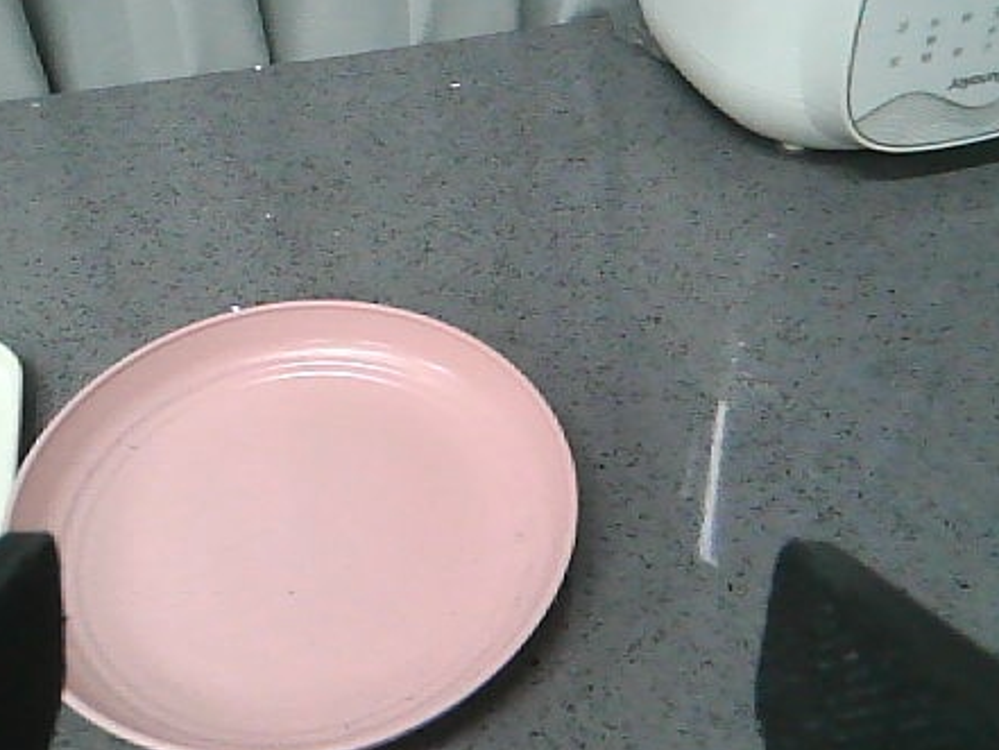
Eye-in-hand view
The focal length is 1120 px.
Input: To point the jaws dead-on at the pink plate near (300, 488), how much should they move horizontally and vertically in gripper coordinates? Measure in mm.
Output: left by 43 mm; down by 134 mm
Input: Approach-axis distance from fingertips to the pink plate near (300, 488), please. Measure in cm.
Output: 27.3 cm
